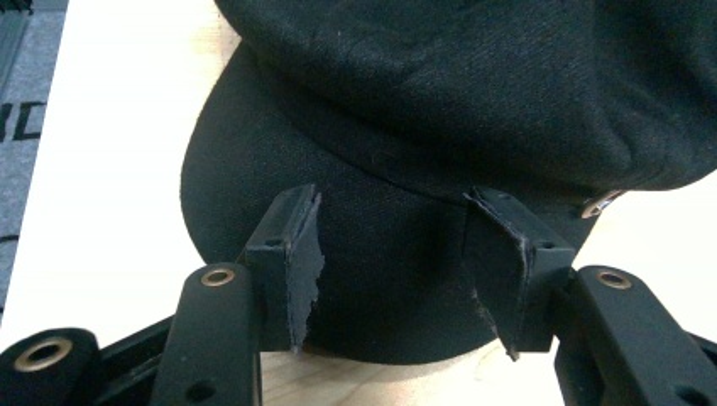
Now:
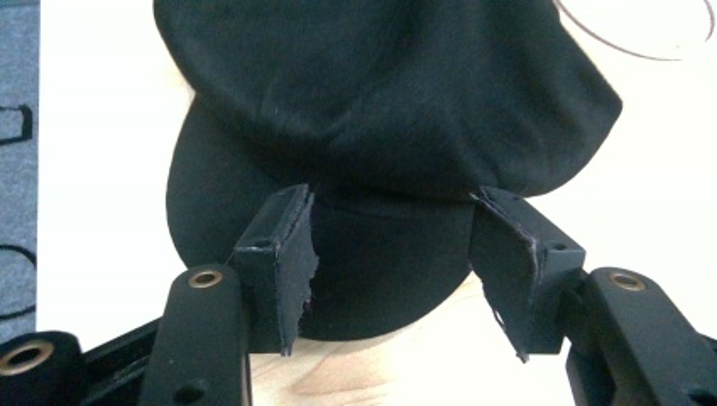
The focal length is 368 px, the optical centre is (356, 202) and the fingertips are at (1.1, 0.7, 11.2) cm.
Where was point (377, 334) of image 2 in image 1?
[413, 361]
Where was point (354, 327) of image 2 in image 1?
[385, 347]
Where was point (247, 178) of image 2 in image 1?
[284, 143]
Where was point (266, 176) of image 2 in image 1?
[307, 140]
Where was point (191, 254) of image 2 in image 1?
[212, 242]
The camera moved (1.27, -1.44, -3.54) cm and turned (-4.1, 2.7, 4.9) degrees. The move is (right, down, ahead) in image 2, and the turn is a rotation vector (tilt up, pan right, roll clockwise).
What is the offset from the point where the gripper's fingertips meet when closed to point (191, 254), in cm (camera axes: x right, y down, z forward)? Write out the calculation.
Match in image 1: (212, 242)
Lens distortion: small
Without the rotation = (212, 242) rotated by (4.1, -2.7, -4.9) degrees = (196, 229)
Disparity in y = 229 - 254 = -25 px
Pixels from centre = 229 - 202 = 27 px
Depth = (focal length × move down - pixels from centre × move ahead) / disparity = (368 × (-1.44) - 27 × (-3.54)) / (-25) = (-529.92 - (-95.58)) / (-25) = -434.34 / (-25) = 17.4 cm
Right of the camera = (x - centre x) × depth / focal length = (191 - 356) × 17.4 / 368 = -7.8 cm
Down from the camera = (y - centre y) × depth / focal length = (254 - 202) × 17.4 / 368 = 2.5 cm
Offset = (right, down, depth) - fingertips = (-7.8, 2.5, 17.4) - (1.1, 0.7, 11.2) = (-8.9, 1.8, 6.2) cm
Between the fingers? no
